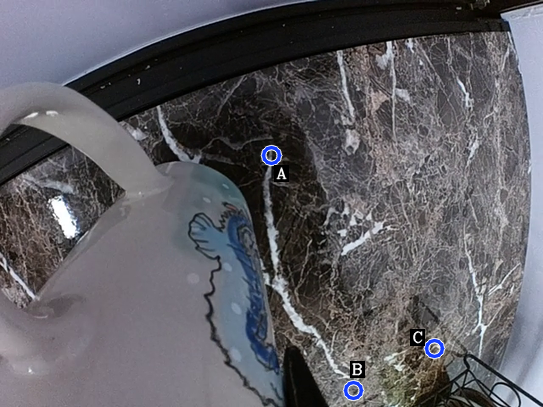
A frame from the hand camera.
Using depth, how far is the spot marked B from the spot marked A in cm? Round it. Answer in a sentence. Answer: The direct distance between the spot marked B and the spot marked A works out to 25 cm.
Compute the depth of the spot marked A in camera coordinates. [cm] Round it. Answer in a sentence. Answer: The spot marked A appears at a camera distance of 18 cm.
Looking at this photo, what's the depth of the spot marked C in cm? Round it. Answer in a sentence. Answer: The image puts the spot marked C at a depth of 26 cm.
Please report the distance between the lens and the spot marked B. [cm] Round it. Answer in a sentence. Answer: From the viewpoint of this photo, the spot marked B is 25 cm away.
